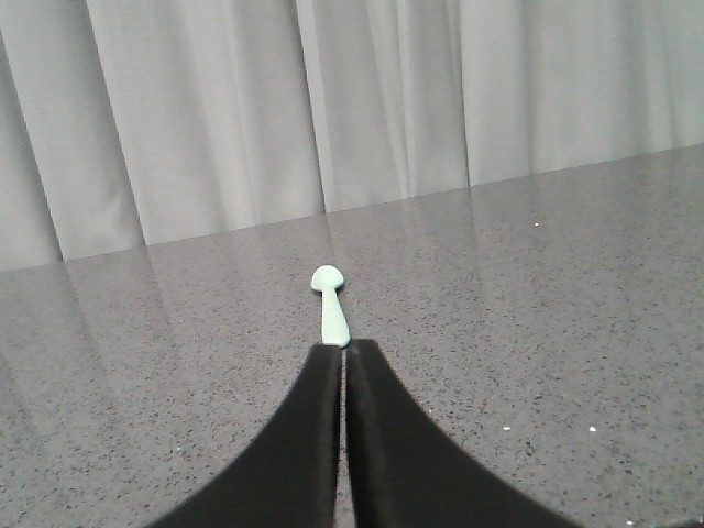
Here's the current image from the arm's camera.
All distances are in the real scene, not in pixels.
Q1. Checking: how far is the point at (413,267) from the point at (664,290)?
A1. 22.2 centimeters

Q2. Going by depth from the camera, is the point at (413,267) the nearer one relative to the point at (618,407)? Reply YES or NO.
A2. NO

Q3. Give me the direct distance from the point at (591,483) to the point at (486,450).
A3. 5.2 centimeters

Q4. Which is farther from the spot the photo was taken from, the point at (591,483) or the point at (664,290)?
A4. The point at (664,290)

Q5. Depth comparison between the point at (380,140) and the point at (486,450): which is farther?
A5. The point at (380,140)

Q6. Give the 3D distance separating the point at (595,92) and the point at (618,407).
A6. 67.1 centimeters

